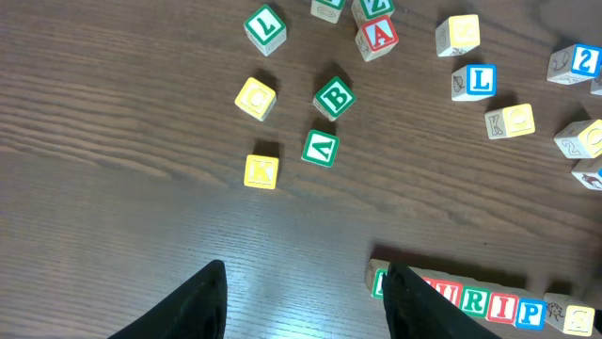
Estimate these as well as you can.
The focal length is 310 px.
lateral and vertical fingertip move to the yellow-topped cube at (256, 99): 4 cm to the left and 0 cm up.
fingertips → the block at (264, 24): 26 cm.
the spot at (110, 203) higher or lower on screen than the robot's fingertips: Higher.
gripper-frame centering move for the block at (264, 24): 4 cm to the left and 7 cm up.
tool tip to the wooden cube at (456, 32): 30 cm.
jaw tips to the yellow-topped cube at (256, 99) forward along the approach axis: 22 cm.
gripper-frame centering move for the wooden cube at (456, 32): 15 cm to the right and 6 cm up.
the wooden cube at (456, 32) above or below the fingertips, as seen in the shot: Above.
